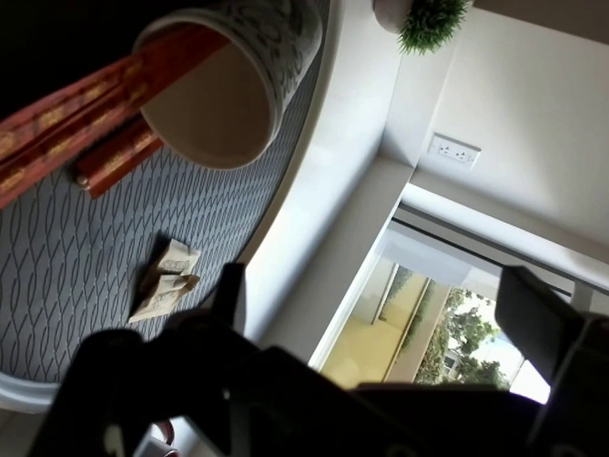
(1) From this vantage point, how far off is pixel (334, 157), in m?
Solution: 0.792 metres
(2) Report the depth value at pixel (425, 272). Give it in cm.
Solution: 142.4 centimetres
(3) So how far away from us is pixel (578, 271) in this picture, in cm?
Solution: 116.8 centimetres
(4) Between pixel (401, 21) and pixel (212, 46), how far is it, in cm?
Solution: 42.8 centimetres
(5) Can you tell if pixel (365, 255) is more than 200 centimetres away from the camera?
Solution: no
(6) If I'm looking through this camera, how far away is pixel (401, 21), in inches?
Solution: 25.1 inches
